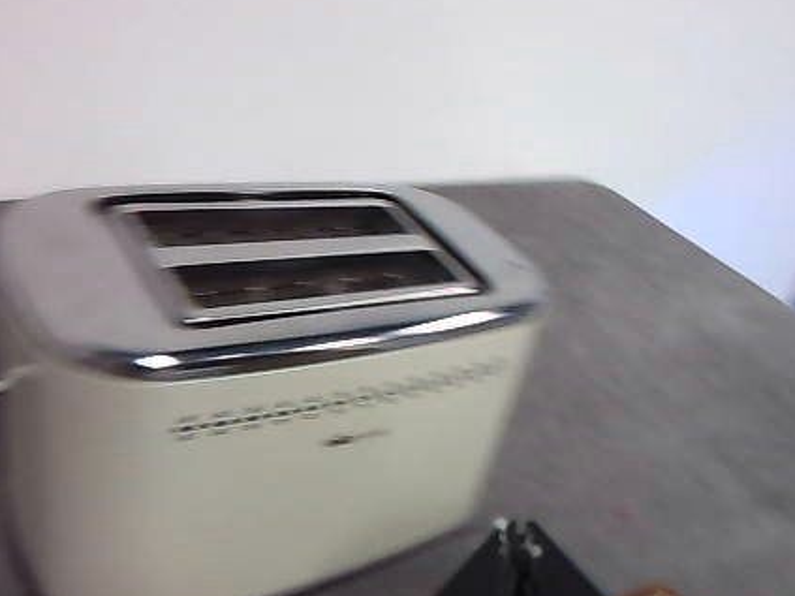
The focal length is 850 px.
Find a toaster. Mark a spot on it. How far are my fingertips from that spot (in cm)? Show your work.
Where the fingertips would meet: pixel (517, 551), depth ≈ 13.3 cm
Toaster: pixel (264, 376), depth ≈ 35.2 cm
Ahead = object depth − fingertip depth = 35.2 − 13.3 = 21.9 cm
Right of the fingertips ≈ -10.4 cm
Down from the fingertips ≈ -2.8 cm
Total distance = √(ahead² + right² + down²) = √(21.9² + (-10.4)² + (-2.8)²) = 24.4 cm
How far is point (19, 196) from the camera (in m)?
0.74
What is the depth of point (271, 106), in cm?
84.0
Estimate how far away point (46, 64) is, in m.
0.69
